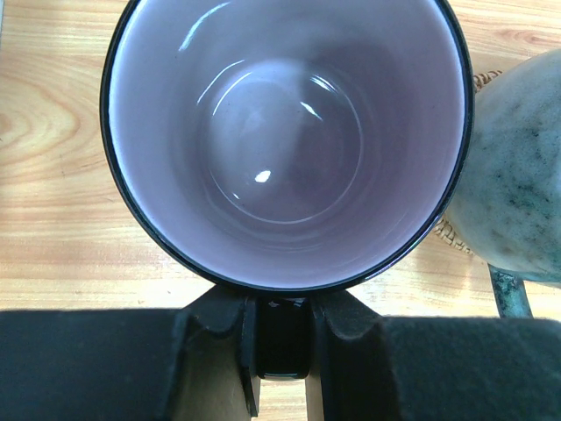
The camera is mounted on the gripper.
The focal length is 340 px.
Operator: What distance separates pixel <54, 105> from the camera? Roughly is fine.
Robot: 6 inches
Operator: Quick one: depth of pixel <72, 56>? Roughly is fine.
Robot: 6 inches
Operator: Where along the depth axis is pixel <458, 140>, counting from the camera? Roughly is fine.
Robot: 3 inches
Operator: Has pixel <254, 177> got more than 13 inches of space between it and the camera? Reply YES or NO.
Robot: NO
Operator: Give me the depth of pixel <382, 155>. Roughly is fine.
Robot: 5 inches
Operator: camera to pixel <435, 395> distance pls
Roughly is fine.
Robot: 1 inch
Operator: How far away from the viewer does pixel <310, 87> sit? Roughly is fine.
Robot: 5 inches
